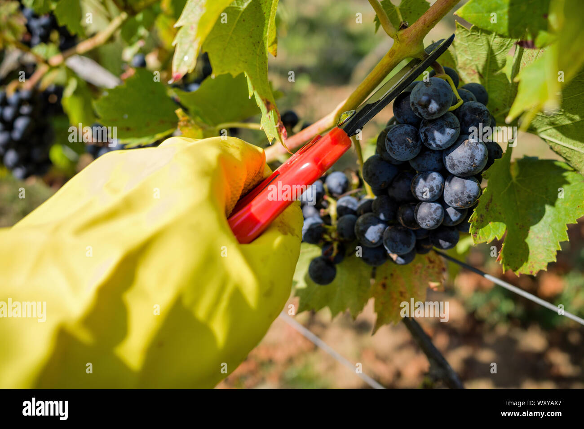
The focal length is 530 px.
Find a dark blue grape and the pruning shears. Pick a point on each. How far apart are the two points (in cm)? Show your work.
Dark blue grape: pixel (465, 157), depth ≈ 22.4 cm
Pruning shears: pixel (319, 153), depth ≈ 21.7 cm
Offset in the image plane ≈ 6.2 cm
Depth offset = 22.4 - 21.7 = 0.7 cm
Distance = sqrt(offset in the image plane^2 + depth offset^2) = sqrt(6.2^2 + 0.7^2) = 6.2 cm
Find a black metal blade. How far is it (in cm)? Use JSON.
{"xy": [390, 90], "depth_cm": 22.1}
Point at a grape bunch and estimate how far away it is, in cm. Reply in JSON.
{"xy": [408, 182], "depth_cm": 25.2}
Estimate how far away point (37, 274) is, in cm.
18.1
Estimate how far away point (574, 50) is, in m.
0.149
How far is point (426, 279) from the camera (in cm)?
31.4
